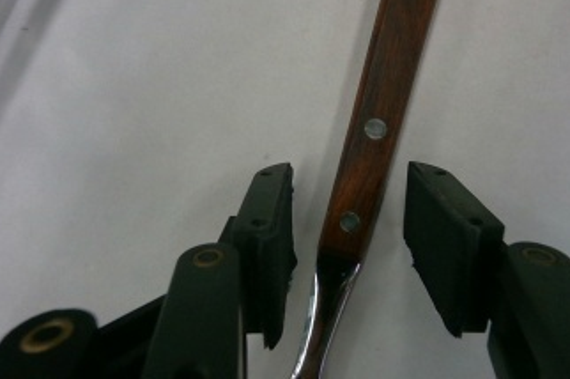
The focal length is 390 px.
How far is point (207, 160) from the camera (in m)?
0.12
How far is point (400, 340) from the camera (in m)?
0.11
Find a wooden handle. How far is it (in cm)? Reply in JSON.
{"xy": [395, 62], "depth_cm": 11.0}
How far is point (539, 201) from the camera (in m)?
0.12
